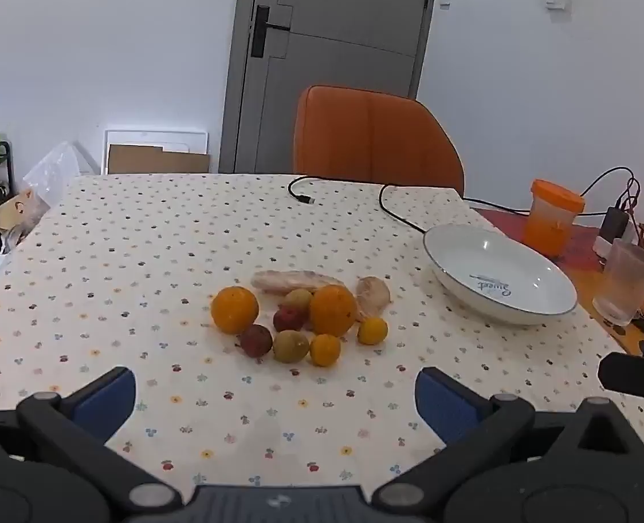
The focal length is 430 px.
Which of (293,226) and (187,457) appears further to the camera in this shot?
(293,226)

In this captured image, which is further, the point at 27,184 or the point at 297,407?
the point at 27,184

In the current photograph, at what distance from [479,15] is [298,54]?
79.2 cm

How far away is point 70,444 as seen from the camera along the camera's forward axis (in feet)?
0.213

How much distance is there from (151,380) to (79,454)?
0.774 ft

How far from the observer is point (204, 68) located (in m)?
1.632

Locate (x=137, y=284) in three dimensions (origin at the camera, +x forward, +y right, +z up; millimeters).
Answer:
(378, -174, -22)

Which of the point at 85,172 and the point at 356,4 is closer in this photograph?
the point at 85,172

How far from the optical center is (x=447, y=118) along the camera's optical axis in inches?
67.25

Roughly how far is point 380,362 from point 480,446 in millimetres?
279

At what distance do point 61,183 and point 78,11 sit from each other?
0.750 meters

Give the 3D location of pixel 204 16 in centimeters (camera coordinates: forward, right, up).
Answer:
(151.9, -46.5, 103.0)

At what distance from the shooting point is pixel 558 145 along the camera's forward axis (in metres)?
1.135

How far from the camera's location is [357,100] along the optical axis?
0.899 metres

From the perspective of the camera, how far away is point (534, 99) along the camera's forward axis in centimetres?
121.2

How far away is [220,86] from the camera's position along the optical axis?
1.689 m

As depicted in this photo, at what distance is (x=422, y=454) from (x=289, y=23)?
179.1cm

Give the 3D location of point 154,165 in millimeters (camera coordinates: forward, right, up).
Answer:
(1697, -710, 416)

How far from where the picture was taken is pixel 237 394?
0.288 metres

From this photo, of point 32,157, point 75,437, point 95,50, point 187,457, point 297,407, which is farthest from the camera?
point 32,157

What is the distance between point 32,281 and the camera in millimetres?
342

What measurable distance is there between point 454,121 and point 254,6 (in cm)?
96.1

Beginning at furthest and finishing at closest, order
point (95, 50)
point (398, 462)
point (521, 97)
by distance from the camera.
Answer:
point (95, 50), point (521, 97), point (398, 462)
